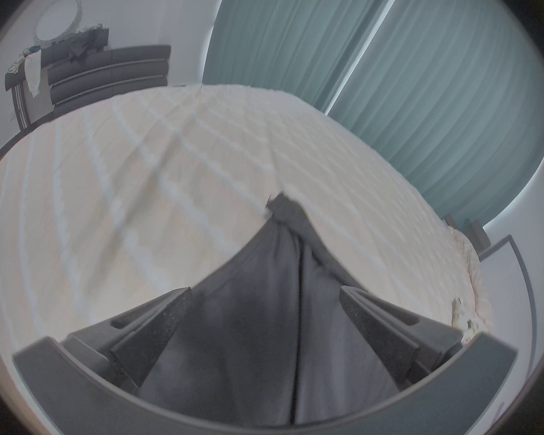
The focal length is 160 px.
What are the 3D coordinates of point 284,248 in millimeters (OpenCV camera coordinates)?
(14, 36, 176)

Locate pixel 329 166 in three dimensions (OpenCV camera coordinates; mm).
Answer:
(146, -127, 374)

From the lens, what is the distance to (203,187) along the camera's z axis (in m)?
0.193

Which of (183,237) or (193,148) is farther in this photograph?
(193,148)

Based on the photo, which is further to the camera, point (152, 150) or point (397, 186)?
point (397, 186)

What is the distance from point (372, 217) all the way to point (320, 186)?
14.3 cm

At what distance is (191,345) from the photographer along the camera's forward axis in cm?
9.7

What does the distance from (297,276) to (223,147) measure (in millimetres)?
242

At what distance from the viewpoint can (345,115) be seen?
3.423 ft

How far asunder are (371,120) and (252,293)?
55.06 inches

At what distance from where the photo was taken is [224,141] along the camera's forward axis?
0.890 ft

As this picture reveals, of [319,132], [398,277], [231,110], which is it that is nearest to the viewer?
[398,277]

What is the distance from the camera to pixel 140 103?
0.252 meters

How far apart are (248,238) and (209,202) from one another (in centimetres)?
6.5

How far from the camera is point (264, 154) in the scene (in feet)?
0.955

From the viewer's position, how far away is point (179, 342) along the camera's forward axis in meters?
0.094

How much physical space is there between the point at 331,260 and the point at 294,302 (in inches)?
2.94

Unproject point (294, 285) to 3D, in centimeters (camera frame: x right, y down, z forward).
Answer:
(2.3, 7.0, 15.3)

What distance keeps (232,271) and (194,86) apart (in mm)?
621

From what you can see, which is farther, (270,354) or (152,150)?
(152,150)

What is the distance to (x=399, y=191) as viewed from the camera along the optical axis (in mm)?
544

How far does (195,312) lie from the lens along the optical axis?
0.371 ft

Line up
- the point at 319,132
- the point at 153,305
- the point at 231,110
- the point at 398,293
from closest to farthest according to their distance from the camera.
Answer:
the point at 153,305, the point at 398,293, the point at 231,110, the point at 319,132
